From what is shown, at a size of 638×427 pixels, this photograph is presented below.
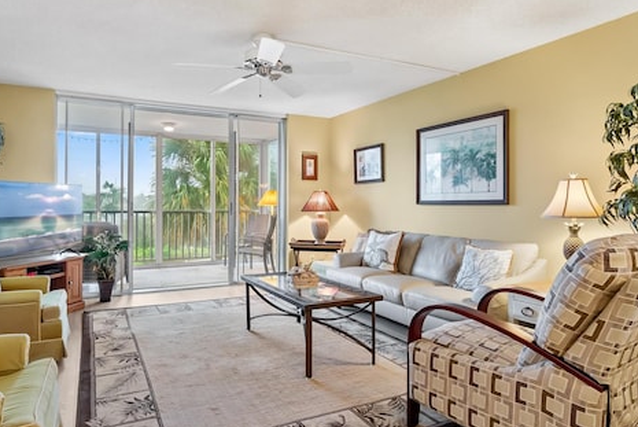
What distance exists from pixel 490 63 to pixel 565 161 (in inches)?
46.1

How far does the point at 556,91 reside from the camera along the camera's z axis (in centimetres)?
355

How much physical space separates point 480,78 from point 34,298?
4186 millimetres

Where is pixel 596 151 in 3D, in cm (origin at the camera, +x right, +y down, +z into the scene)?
(204, -46, 331)

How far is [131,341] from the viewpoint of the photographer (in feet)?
11.1

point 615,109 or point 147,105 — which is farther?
point 147,105

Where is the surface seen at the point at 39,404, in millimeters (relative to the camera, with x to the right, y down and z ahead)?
(-1056, 718, 1510)

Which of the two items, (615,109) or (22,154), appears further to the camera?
(22,154)

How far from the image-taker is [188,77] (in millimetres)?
4167

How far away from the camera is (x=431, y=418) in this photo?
2.37 m

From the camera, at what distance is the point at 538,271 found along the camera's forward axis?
3520 millimetres

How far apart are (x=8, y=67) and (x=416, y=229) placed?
179 inches

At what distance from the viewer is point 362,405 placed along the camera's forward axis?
2462 mm

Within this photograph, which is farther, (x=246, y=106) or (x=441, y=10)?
(x=246, y=106)

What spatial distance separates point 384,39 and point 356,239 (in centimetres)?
275

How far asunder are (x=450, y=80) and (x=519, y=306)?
2501 mm

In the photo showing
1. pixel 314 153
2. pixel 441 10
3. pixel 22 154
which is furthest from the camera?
pixel 314 153

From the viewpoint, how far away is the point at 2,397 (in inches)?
50.1

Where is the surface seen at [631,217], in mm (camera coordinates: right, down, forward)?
(1846, 20, 2681)

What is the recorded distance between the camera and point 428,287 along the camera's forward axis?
372cm

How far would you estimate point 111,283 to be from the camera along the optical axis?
15.4ft

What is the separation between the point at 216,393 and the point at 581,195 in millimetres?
2791

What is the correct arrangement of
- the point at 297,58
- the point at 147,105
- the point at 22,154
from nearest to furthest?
the point at 297,58 < the point at 22,154 < the point at 147,105
